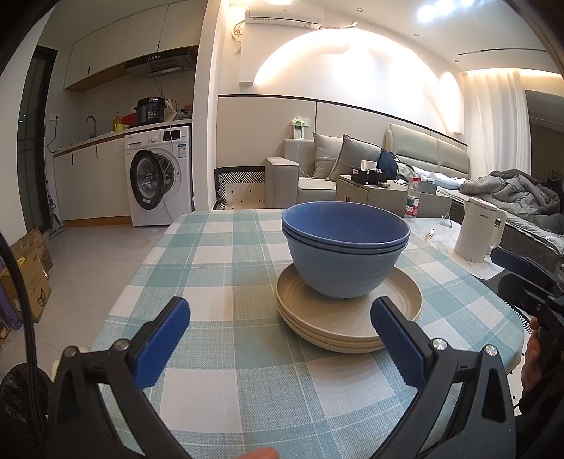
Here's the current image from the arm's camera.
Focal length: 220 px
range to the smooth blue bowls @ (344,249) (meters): 0.20
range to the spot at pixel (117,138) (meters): 1.38
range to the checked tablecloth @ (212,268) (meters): 0.36
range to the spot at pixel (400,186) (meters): 1.17
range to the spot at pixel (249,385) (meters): 0.17
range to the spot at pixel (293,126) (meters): 2.02
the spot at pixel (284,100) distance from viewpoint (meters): 1.93
